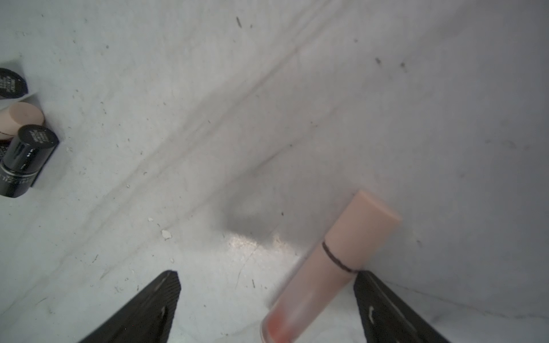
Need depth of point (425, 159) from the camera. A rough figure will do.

8 centimeters

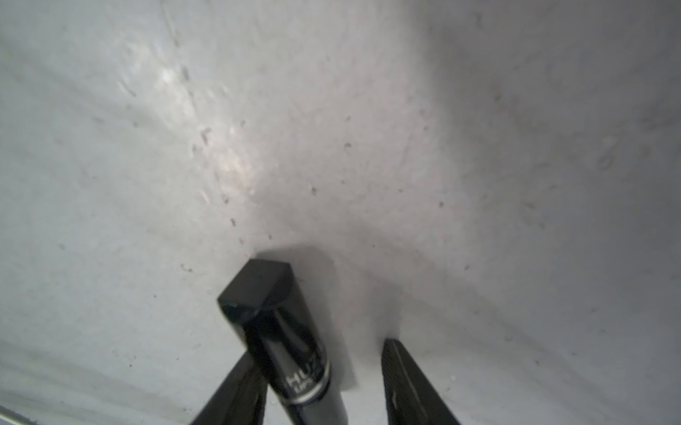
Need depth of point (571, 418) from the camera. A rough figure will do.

12 centimeters

